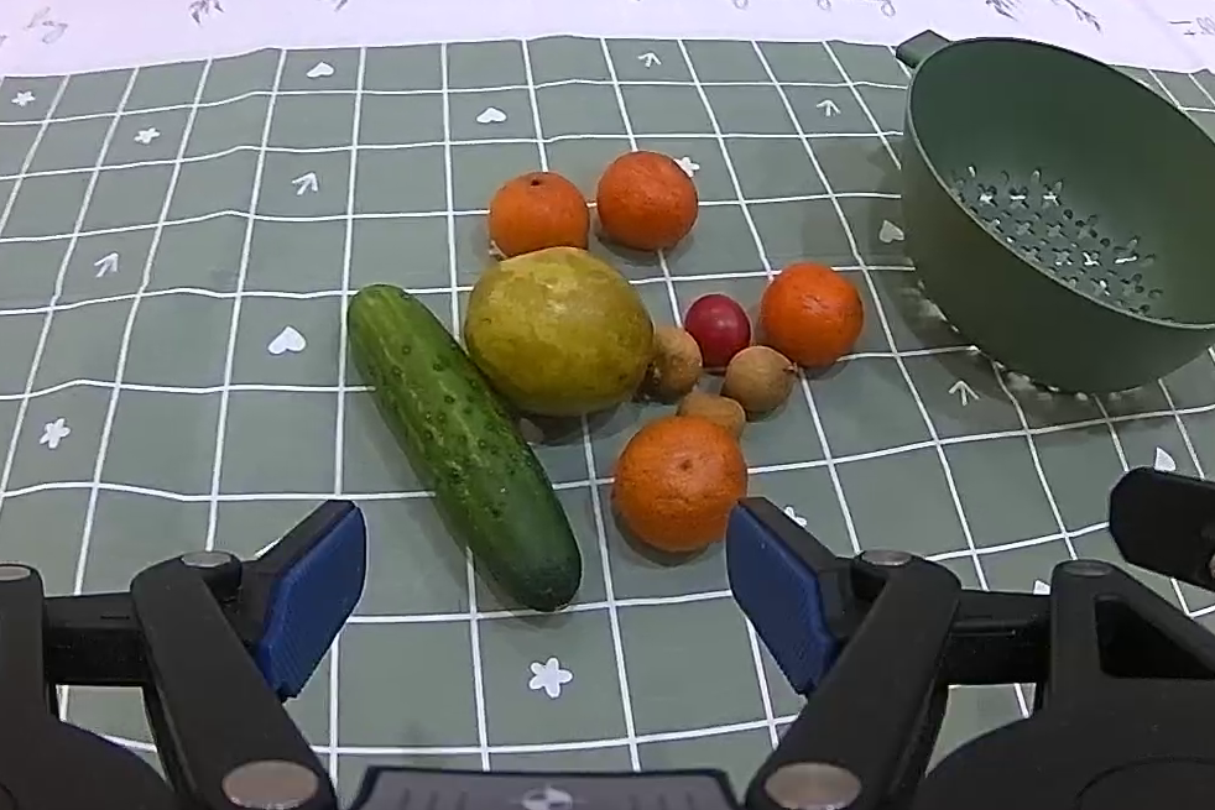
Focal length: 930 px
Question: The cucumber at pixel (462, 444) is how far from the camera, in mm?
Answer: 304 millimeters

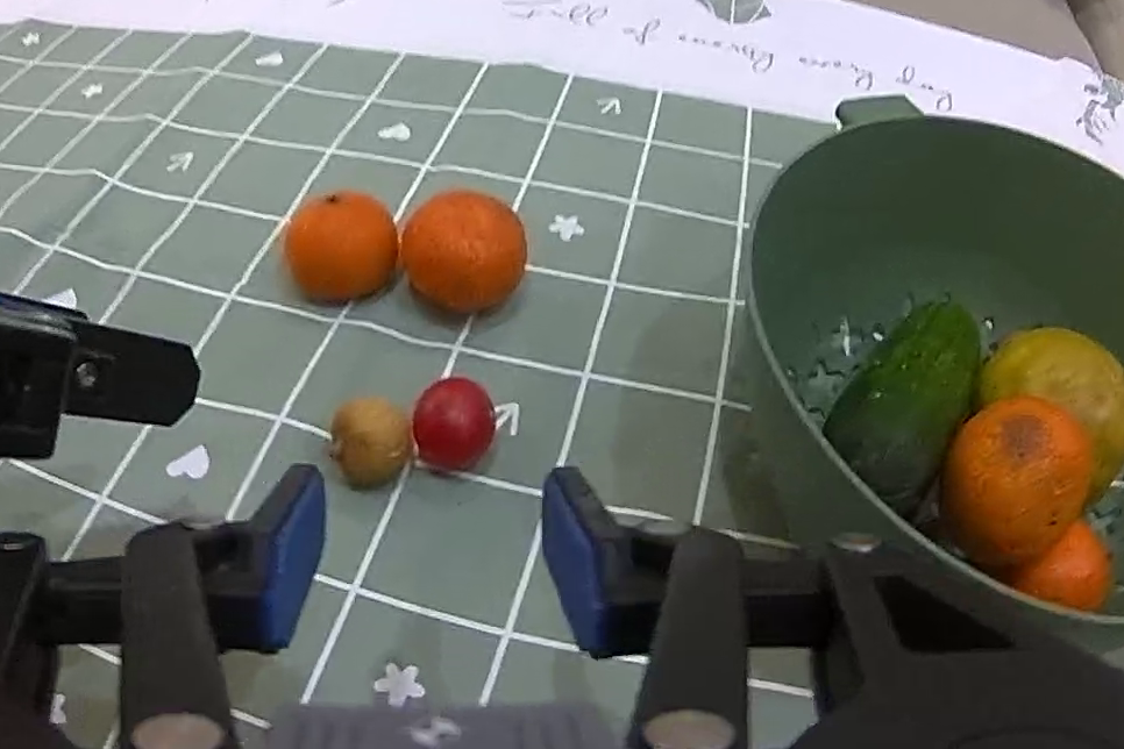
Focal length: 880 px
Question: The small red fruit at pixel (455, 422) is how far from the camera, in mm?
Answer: 266 millimeters

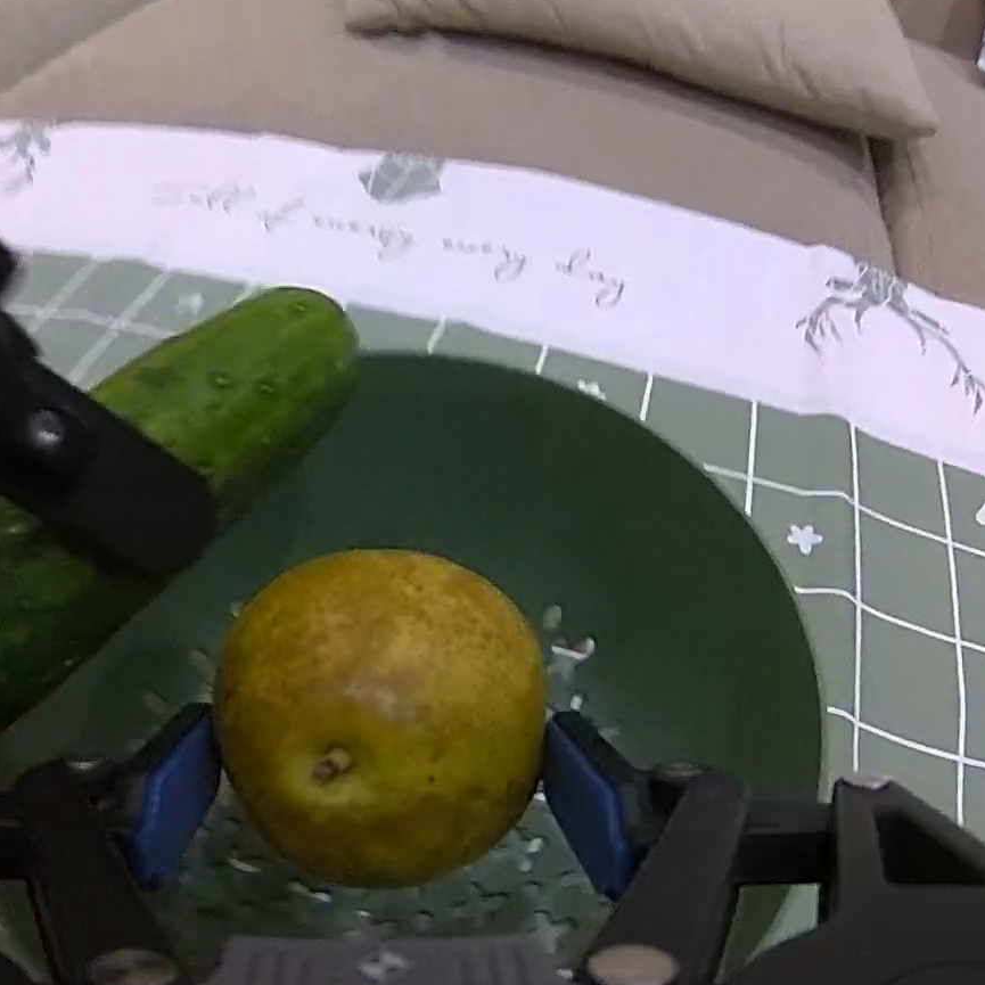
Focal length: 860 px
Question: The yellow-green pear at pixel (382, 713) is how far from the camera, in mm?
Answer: 113 millimeters

